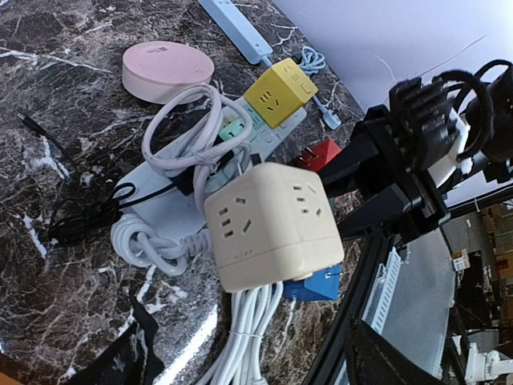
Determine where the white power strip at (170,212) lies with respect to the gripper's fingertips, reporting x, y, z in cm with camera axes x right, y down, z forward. -7.2, -3.7, 14.1
